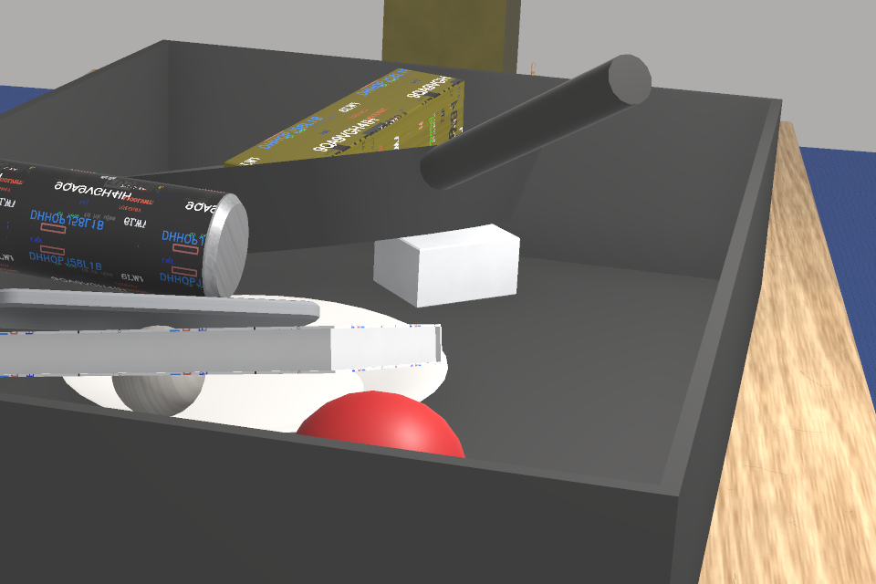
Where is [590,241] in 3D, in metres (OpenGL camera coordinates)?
(0.097, 0.032, -1.149)

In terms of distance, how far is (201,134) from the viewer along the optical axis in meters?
1.188

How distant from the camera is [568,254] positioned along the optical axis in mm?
1155

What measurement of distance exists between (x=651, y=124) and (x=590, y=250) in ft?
0.298

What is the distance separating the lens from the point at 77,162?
105.4 centimetres

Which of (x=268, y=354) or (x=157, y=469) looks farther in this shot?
(x=268, y=354)

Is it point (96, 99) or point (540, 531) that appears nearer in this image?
point (540, 531)

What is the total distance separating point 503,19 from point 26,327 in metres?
2.389

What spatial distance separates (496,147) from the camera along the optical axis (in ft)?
2.751

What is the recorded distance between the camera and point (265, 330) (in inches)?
25.85

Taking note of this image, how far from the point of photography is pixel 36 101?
0.995 m

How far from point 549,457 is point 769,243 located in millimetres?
424

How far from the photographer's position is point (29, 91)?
5.706m

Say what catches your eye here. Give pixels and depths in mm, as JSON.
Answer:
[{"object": "pan", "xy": [418, 173], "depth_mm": 906}, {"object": "book", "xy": [219, 350], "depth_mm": 662}]

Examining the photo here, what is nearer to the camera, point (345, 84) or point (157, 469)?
point (157, 469)

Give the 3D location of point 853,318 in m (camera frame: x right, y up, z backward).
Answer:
(0.917, -0.057, -3.995)

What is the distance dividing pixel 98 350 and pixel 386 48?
2.561 metres

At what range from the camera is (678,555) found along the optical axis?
22.88 inches
